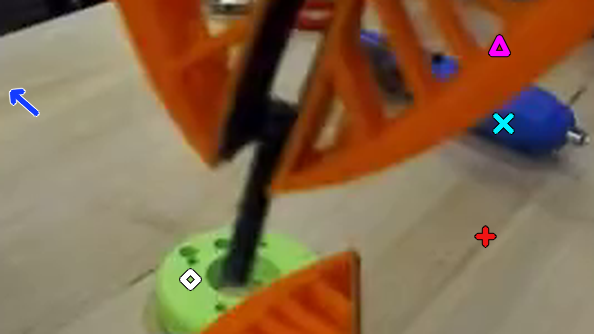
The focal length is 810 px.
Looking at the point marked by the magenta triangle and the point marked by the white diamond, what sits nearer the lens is the point marked by the magenta triangle.
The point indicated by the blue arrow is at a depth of 631 millimetres.
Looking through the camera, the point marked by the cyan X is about 576 millimetres away.
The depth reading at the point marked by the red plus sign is 494 millimetres.
